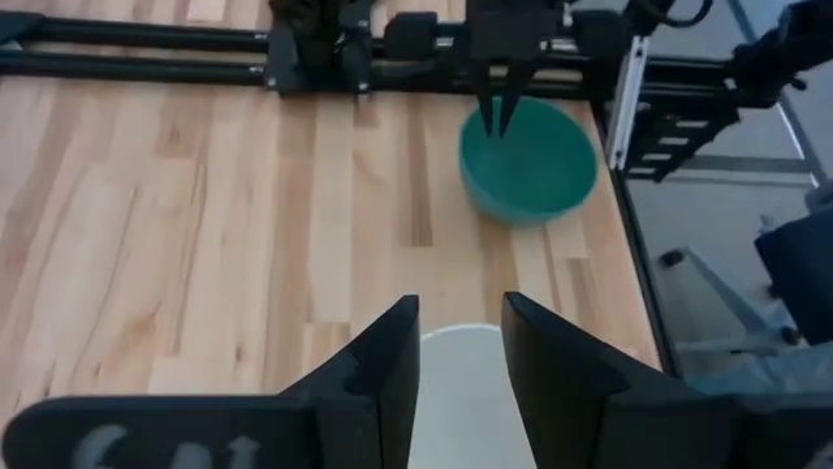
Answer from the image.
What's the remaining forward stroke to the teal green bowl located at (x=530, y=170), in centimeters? 40.1 cm.
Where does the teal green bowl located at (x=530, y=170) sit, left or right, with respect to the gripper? Right.
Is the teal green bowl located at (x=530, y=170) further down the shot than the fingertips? No.
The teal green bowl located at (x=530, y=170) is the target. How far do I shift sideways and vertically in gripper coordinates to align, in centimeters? Right: 11.8 cm, down: 3.8 cm.
